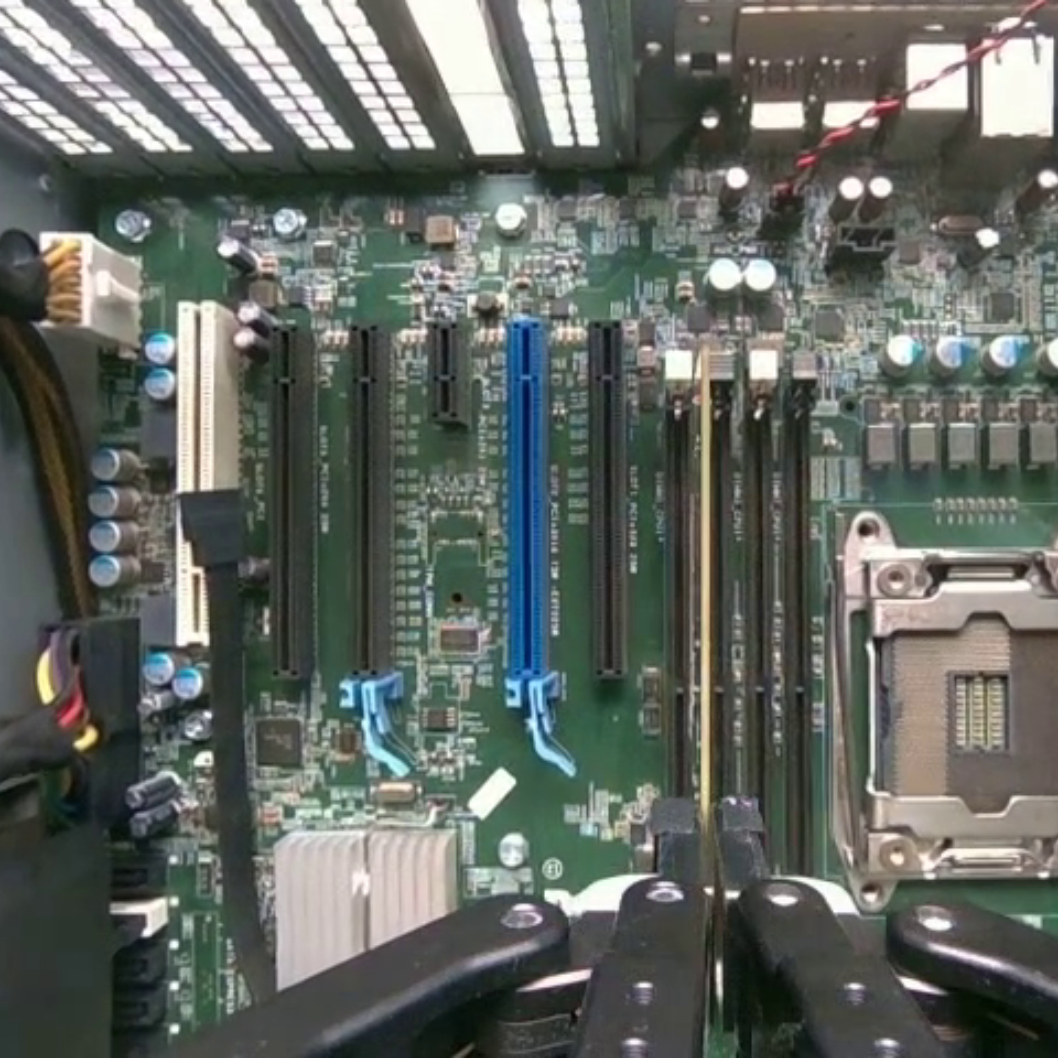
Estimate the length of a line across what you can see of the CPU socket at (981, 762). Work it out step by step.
Physical size ≈ 8.4 cm
Edges: (981, 549), (981, 878)
Apparent size = 878 - 549 = 329 px
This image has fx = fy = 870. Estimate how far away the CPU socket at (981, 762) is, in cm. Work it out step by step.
Depth = focal length · physical size / apparent size = 870 · 8.4 / 329 = 22.2 cm
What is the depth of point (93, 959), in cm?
19.8
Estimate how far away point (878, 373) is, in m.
0.228
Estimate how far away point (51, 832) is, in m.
0.196
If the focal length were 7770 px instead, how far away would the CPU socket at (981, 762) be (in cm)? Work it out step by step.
Depth = focal length · physical size / apparent size = 7770 · 8.4 / 329 = 198.4 cm
